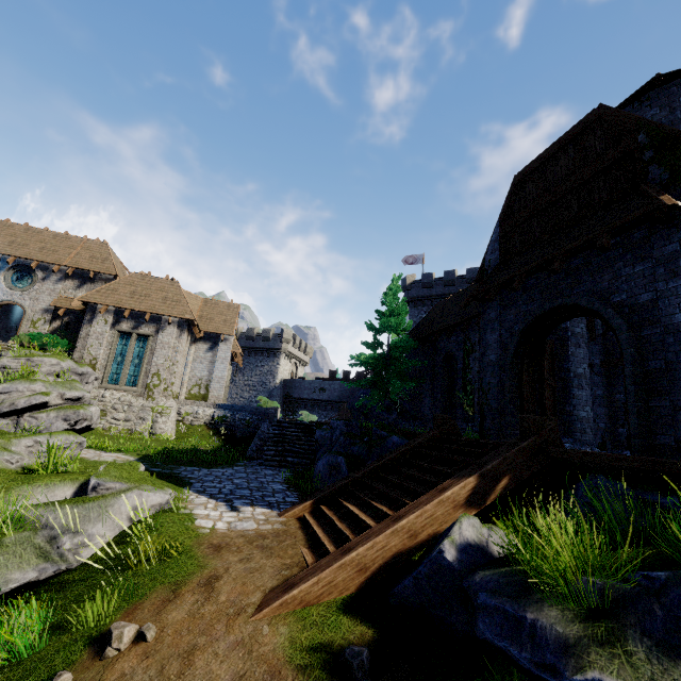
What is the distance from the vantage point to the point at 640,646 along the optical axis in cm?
261

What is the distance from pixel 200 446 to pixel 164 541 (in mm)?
14714

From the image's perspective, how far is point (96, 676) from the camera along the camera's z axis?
146 inches

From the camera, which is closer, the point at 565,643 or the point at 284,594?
the point at 565,643

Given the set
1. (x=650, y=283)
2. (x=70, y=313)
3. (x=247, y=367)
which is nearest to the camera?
(x=650, y=283)

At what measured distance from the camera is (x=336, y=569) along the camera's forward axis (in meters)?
4.71

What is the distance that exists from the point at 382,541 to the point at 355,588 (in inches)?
27.6

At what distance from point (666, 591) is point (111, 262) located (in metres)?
31.4

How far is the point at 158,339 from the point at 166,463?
39.7 feet

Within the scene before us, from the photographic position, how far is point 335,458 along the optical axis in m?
9.89

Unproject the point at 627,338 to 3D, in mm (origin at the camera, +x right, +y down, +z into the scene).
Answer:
(6112, -34, 7258)

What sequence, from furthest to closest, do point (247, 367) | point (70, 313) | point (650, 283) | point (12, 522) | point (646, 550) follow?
point (247, 367), point (70, 313), point (650, 283), point (12, 522), point (646, 550)

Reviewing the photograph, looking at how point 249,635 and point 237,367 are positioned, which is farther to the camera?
point 237,367

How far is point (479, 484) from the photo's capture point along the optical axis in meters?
5.61

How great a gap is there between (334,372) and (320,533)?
132 ft

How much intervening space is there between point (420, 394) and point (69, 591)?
61.1ft

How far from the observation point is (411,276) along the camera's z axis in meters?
41.8

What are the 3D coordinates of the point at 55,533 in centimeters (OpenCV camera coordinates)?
(-489, 332, 586)

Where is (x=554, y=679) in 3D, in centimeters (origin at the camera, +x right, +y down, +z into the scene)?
(171, 270, 271)

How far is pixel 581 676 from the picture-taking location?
2.59m

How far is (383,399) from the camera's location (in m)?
18.9

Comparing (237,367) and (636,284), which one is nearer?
(636,284)

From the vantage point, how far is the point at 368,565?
485 centimetres
